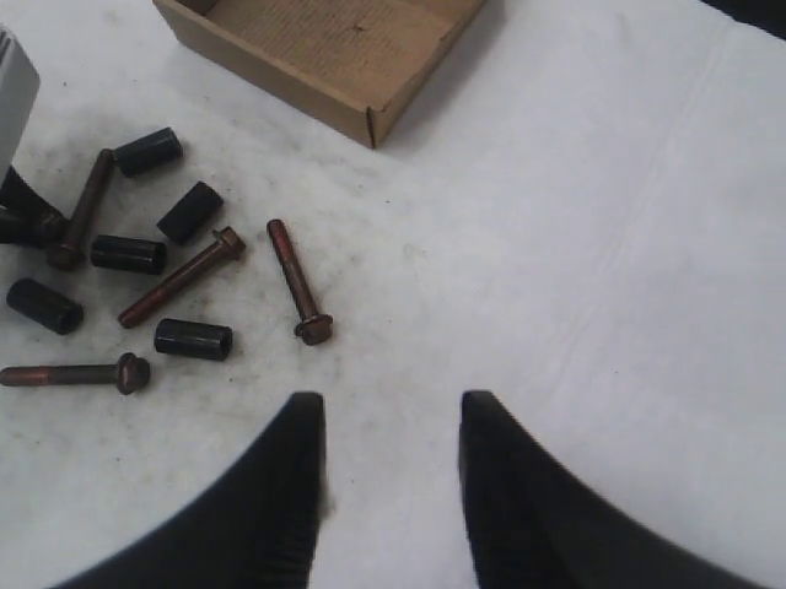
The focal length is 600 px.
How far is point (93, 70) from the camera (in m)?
0.38
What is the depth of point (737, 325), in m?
0.32
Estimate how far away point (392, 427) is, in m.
0.30
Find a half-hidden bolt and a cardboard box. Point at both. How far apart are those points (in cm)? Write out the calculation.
Half-hidden bolt: pixel (64, 257), depth ≈ 32.2 cm
Cardboard box: pixel (348, 61), depth ≈ 37.5 cm
Difference in the image plane ≈ 19.0 cm
Depth difference = 37.5 − 32.2 = 5.3 cm
Straight-line distance = √(difference in the image plane² + depth difference²) = √(19.0² + 5.3²) = 19.7 cm
